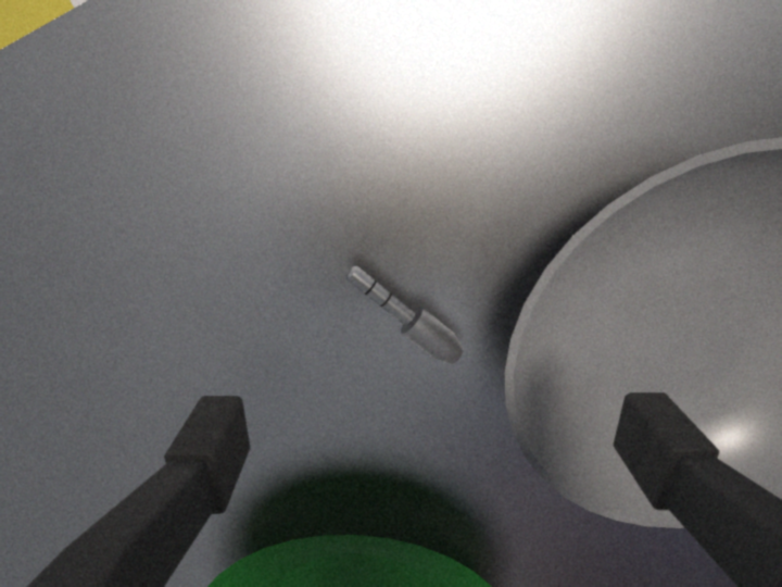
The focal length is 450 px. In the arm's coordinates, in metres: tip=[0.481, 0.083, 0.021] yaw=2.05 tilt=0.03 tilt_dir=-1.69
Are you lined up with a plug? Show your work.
Plug: pixel (412, 320)
Where the gripper would land: (419, 300)
Error right in the image ≈ -0.003 m
Error up in the image ≈ -0.004 m
Image right, in the arm's axes = (cos(yaw), sin(yaw)) = (cos(2.05), sin(2.05)) = (-0.461, 0.887)
Image up, in the arm's axes = (-sin(yaw), cos(yaw)) = (-0.887, -0.461)
Move = error right · image right + error up · image up = -0.003 · (-0.461, 0.887) + (-0.004) · (-0.887, -0.461) = (0.005, -0.001) m
New position = tip + move = (0.481, 0.083) + (0.005, -0.001) = (0.486, 0.082) m
Length of the move = √(0.005² + (-0.001)²) = 0.005 m
Lined up (within 0.02 m)? 0.005 < 0.02, so yes
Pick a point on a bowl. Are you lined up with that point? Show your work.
Bowl: pixel (658, 328)
Where the gripper would land: (419, 300)
Error right in the image ≈ 0.092 m
Error up in the image ≈ -0.010 m
Image right, in the arm's axes = (cos(yaw), sin(yaw)) = (cos(2.05), sin(2.05)) = (-0.461, 0.887)
Image up, in the arm's axes = (-sin(yaw), cos(yaw)) = (-0.887, -0.461)
Move = error right · image right + error up · image up = 0.092 · (-0.461, 0.887) + (-0.010) · (-0.887, -0.461) = (-0.034, 0.086) m
New position = tip + move = (0.481, 0.083) + (-0.034, 0.086) = (0.447, 0.169) m
Length of the move = √((-0.034)² + 0.086²) = 0.092 m
Lined up (within 0.02 m)? 0.092 ≥ 0.02, so no
